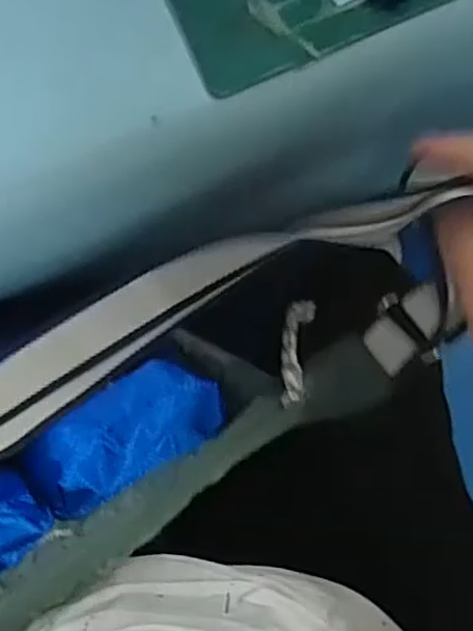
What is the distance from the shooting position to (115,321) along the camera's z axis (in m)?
0.420

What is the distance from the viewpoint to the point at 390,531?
561mm

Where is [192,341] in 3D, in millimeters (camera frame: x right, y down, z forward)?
(-35, 22, 525)

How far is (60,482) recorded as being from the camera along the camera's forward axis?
15.27 inches

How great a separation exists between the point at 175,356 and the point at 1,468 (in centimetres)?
17.1

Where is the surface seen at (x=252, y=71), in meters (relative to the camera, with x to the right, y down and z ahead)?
(0.006, -0.116, 0.358)

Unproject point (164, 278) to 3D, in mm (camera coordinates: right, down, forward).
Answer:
(-45, -21, 420)

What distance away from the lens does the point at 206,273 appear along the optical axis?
0.418m

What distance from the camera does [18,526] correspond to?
1.227ft

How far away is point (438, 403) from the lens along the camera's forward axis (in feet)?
1.878

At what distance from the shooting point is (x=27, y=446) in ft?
1.308

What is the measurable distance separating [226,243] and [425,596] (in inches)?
12.97

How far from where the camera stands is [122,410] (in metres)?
0.421

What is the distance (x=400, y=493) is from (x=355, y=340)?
210mm

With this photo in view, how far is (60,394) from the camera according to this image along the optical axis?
41.9cm
